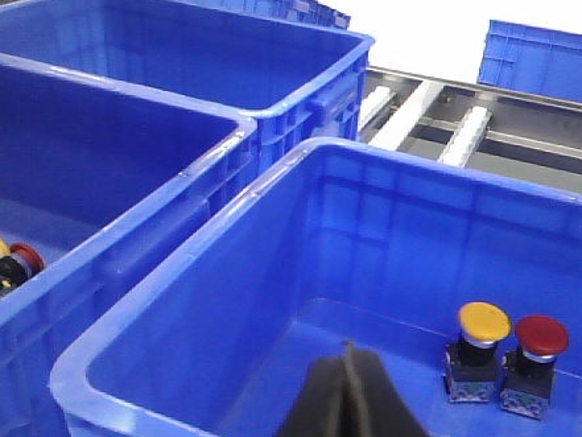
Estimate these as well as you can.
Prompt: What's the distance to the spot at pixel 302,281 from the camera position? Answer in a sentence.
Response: Its depth is about 21.8 inches.

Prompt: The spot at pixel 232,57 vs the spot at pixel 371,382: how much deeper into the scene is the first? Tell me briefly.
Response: 30.7 inches, approximately.

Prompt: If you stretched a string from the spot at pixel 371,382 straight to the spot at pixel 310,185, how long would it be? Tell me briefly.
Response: About 16.3 inches apart.

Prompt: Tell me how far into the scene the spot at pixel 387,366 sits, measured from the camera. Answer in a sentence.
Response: The depth is 20.2 inches.

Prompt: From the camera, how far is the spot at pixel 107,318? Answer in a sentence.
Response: I'd estimate 12.8 inches.

